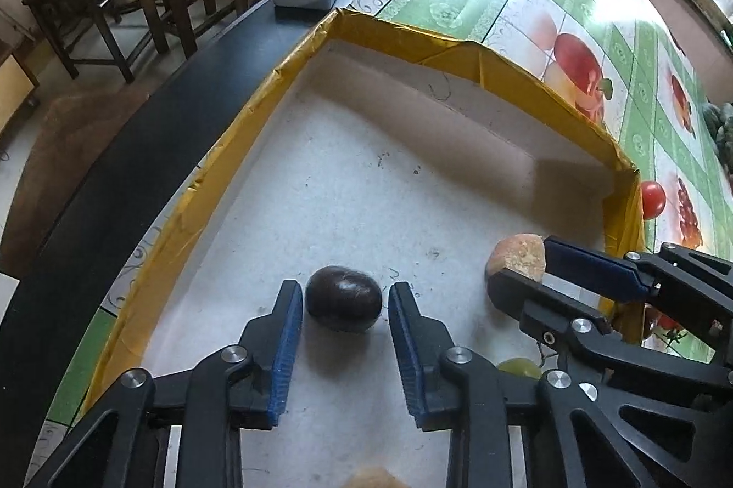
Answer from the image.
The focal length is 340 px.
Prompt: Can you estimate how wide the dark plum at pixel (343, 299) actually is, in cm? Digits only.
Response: 2.8

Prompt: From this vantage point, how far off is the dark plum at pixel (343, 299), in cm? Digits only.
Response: 11.1

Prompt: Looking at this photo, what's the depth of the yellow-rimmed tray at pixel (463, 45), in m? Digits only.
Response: 0.131

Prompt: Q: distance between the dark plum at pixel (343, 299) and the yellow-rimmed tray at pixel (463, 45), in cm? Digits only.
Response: 11.8

